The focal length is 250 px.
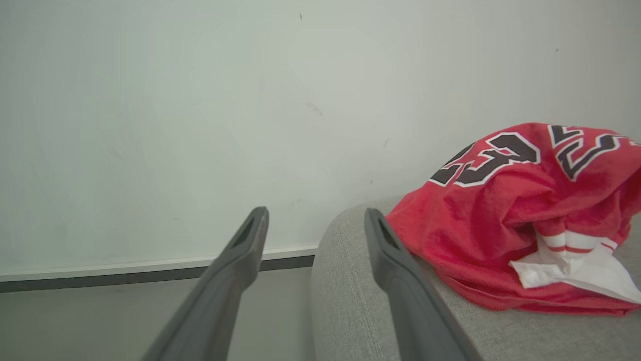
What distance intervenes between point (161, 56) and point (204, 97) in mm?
94

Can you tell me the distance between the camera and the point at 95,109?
45.4 centimetres

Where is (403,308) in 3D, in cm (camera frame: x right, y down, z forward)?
(2.4, 3.1, 6.9)

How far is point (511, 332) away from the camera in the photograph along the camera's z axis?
0.167 meters

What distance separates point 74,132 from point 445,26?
75.6 cm

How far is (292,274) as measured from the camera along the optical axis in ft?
2.255

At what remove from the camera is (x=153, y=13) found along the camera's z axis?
1.302 ft

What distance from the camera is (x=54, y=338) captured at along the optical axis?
0.515m

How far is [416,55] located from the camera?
1.566 ft

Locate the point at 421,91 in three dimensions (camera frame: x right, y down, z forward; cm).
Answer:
(21.6, -23.0, 51.2)

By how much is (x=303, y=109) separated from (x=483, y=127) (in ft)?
1.386

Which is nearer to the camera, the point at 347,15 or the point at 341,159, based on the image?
the point at 347,15

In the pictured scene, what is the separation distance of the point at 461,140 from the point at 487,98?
0.332 feet

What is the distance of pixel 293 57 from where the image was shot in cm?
45.6

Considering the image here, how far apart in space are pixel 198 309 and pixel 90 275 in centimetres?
80.8

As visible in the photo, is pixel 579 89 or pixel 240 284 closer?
pixel 240 284

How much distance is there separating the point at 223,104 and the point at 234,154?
0.340 ft

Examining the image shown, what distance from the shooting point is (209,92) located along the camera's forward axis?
466mm

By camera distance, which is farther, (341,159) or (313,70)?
(341,159)

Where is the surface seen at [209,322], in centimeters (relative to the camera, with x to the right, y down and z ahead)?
(-2.7, 3.1, 6.1)

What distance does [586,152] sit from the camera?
0.155 metres

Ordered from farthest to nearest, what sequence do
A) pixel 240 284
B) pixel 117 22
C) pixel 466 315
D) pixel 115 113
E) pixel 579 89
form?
pixel 579 89 → pixel 115 113 → pixel 117 22 → pixel 466 315 → pixel 240 284

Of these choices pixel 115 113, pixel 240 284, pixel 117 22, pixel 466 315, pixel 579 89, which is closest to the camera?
pixel 240 284
